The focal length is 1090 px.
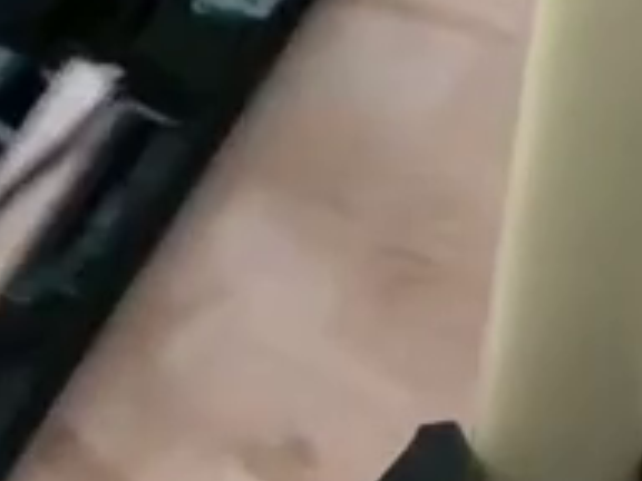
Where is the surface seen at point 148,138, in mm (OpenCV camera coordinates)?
(-83, -50, 549)

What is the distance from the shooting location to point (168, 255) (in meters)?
0.525

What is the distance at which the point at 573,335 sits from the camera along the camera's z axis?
94 millimetres

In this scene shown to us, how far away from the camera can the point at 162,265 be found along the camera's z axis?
525mm

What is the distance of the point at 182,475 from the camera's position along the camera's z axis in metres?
0.449

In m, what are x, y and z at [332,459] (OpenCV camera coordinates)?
(0.005, 0.081, 0.399)

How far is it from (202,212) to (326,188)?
0.259 ft

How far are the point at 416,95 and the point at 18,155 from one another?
304 mm

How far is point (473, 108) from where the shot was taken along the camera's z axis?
43.6 centimetres

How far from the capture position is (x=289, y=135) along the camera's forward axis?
50.7 cm

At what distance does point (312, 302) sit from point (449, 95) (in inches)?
4.05

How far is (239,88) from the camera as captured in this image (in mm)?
534

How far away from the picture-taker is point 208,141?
21.02 inches

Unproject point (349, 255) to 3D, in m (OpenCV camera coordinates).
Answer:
(0.013, 0.006, 0.443)

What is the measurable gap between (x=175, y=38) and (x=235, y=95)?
1.56 inches

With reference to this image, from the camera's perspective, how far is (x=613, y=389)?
3.70 inches

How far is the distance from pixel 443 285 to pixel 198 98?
180 millimetres
